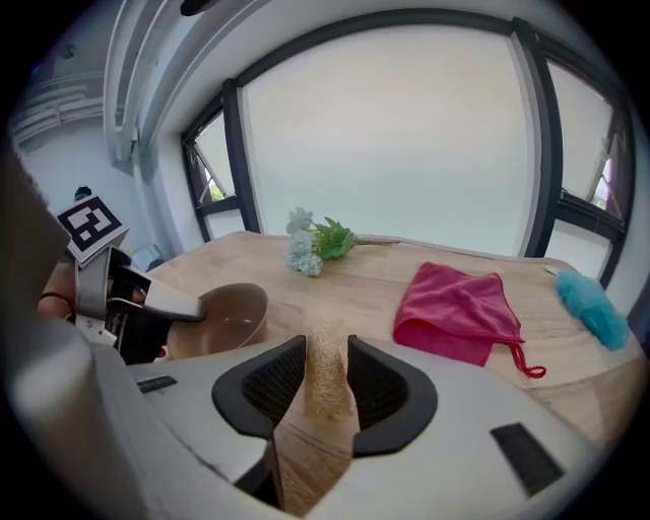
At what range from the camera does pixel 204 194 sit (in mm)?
1297

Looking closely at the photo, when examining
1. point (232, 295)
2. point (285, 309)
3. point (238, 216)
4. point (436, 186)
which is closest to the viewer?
point (232, 295)

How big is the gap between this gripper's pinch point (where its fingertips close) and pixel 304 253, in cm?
15.7

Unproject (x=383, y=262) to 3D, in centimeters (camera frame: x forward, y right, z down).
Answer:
(28.8, 11.3, 0.7)

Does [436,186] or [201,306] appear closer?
[201,306]

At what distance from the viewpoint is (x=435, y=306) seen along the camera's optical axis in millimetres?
155

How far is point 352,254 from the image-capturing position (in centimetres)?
33.4

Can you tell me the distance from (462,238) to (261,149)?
119.8 cm

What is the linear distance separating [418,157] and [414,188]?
5.15 inches

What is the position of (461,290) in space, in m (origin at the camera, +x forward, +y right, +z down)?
(0.162, 0.181, 0.042)

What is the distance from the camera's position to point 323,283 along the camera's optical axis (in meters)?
0.247

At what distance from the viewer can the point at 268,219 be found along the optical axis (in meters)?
1.012

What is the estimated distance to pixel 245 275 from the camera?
11.62 inches

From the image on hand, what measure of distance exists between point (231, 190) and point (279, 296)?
5.006 ft

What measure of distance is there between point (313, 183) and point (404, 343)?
0.804 meters

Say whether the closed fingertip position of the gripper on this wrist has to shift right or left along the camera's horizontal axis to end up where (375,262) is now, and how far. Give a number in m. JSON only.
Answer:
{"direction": "right", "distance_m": 0.105}

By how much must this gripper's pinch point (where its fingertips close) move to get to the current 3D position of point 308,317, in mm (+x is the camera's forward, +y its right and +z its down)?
(79, -15, 21)

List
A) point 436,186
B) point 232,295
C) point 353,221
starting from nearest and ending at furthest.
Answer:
point 232,295 → point 436,186 → point 353,221

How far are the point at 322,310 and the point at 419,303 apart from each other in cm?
12.2

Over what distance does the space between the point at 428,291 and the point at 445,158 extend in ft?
2.101

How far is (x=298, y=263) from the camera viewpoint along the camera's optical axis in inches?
10.42

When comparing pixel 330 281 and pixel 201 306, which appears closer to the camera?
pixel 201 306

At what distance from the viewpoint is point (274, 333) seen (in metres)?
0.166

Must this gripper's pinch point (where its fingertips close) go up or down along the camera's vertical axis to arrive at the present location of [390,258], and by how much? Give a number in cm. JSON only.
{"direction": "up", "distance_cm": 5.4}

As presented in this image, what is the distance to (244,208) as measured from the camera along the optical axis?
92.6 centimetres

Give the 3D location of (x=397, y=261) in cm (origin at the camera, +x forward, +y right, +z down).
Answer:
(28.5, 14.2, 0.5)

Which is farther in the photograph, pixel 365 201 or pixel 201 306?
pixel 365 201
